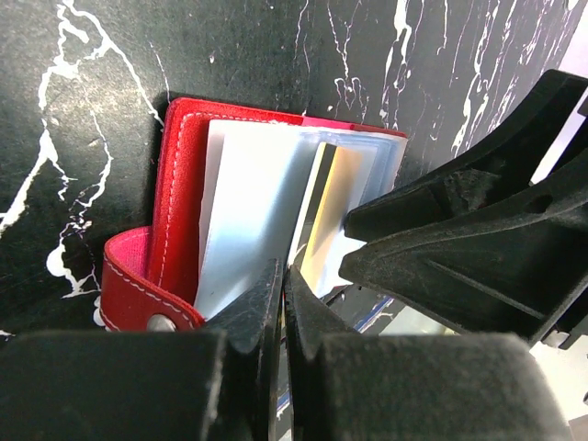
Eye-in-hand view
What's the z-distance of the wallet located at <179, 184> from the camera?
Its depth is about 113 millimetres.
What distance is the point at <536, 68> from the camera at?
Maybe 431 millimetres.
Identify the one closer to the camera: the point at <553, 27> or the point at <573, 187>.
The point at <573, 187> is nearer the lens.
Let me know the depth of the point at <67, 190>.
It's roughly 93 millimetres from the lens.
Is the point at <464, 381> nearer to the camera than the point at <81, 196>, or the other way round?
Looks like the point at <464, 381>.
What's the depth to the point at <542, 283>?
Its depth is about 139 millimetres.
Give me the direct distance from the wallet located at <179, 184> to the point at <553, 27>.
About 500 millimetres.
